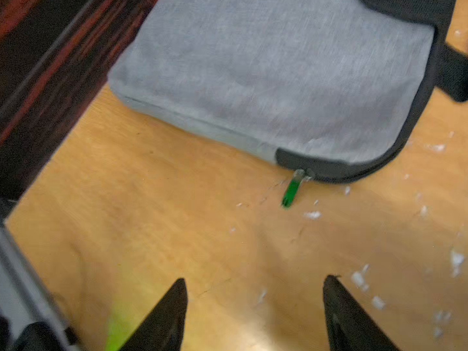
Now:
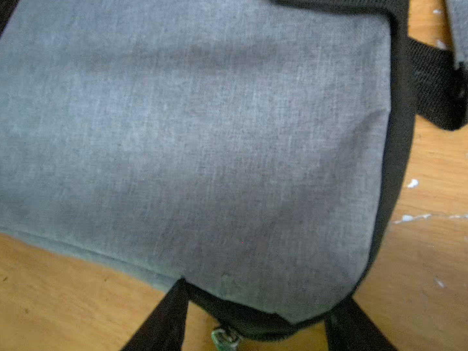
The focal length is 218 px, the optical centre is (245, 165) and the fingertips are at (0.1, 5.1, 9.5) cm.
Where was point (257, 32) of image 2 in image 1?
[353, 22]
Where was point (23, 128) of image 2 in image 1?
[179, 52]
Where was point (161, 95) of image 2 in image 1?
[284, 46]
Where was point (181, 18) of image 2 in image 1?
[305, 5]
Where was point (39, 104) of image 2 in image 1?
[194, 40]
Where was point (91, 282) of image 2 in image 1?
[196, 143]
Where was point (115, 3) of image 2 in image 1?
out of view
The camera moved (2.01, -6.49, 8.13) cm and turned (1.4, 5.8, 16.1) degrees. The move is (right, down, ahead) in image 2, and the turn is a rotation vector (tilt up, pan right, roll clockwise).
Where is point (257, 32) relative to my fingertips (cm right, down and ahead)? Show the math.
Same point in image 1: (353, 22)
Lens distortion: small, but non-square pixels can throw off triangulation
Estimated depth ≈ 10.9 cm
Right of the camera ≈ 0.6 cm
Down from the camera ≈ -6.2 cm
From the fingertips = (right, down, depth) − fingertips = (0.6, -6.2, 10.9) − (0.1, 5.1, 9.5) = (0.5, -11.3, 1.4) cm
Would the fingertips close on that exact spot? no
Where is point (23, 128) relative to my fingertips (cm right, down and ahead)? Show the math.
Same point in image 1: (179, 52)
Lens distortion: small
With the camera's turn undone = (179, 52) rotated by (-1.4, -5.8, -16.1) degrees = (126, 80)
Shift in x = 126 − 23 = 103 px
Pixels from centre = 126 − 245 = -119 px
Depth = (focal length × move right − pixels from centre × move ahead) ÷ shift = (218 × 2.01 − (-119) × 8.13) ÷ 103 = (438.18 − (-967.47)) ÷ 103 = 1405.65 ÷ 103 = 13.6 cm
Right of the camera = (x − centre x) × depth ÷ focal length = (23 − 245) × 13.6 ÷ 218 = -13.8 cm
Down from the camera = (y − centre y) × depth ÷ focal length = (128 − 165) × 13.6 ÷ 218 = -2.3 cm
From the fingertips = (right, down, depth) − fingertips = (-13.8, -2.3, 13.6) − (0.1, 5.1, 9.5) = (-13.9, -7.4, 4.1) cm
Would the fingertips close on that exact spot? no
